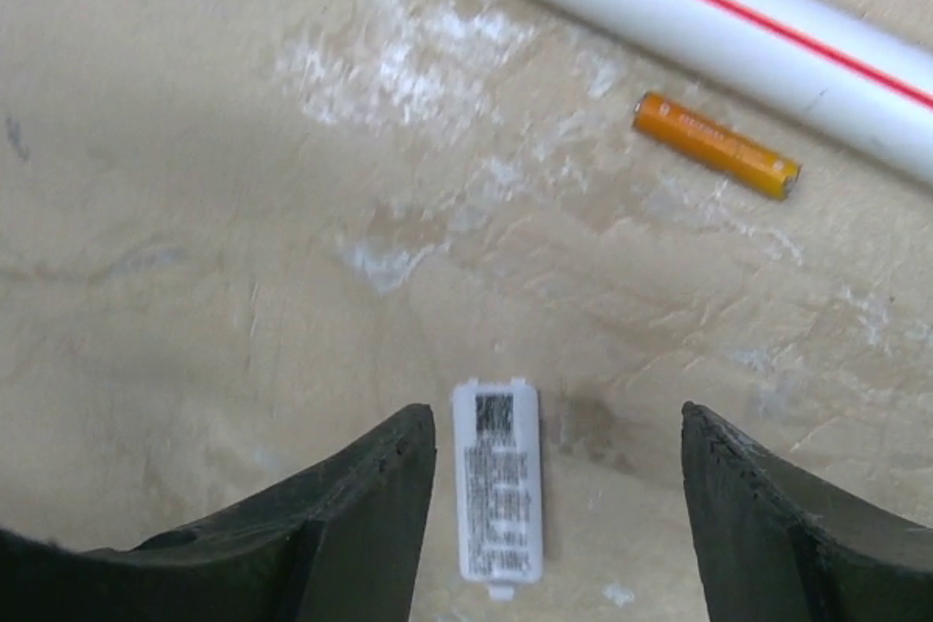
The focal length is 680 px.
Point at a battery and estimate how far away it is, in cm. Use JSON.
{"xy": [729, 153], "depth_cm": 16.6}
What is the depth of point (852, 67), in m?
0.144
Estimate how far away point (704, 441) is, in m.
0.122
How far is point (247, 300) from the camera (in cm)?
19.3
